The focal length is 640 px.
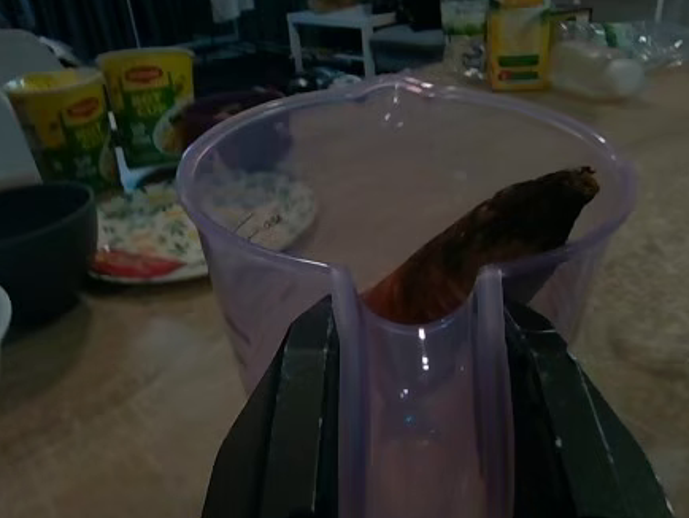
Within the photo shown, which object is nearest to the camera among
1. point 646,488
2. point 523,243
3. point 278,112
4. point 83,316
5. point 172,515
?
point 646,488

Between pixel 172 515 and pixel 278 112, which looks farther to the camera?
pixel 172 515

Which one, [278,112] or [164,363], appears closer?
[278,112]

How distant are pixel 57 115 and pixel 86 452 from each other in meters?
0.32

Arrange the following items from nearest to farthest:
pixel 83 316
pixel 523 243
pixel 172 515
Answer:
pixel 523 243, pixel 172 515, pixel 83 316

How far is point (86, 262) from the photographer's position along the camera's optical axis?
0.38 m

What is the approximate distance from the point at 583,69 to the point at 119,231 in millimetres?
535

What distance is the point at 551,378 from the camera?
0.248ft

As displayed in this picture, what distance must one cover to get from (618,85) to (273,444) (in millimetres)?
706

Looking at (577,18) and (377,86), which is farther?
(577,18)

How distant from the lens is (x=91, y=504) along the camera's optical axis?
0.26m

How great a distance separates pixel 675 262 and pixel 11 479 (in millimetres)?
366

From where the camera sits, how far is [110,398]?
319 millimetres

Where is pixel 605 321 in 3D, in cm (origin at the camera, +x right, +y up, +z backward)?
(13.7, -3.3, -33.0)

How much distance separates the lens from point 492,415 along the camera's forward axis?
0.275ft

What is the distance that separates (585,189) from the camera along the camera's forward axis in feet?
0.36

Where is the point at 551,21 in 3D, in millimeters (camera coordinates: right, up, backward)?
(243, 278, -727)

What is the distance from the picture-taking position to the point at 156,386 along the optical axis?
32.4 cm

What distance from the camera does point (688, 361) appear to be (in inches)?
11.63

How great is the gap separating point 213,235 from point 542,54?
0.69 metres

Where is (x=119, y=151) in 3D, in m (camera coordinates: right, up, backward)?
(-0.209, 0.100, -0.596)

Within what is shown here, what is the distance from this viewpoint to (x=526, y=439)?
7.7 cm

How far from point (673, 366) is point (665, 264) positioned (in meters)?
0.10
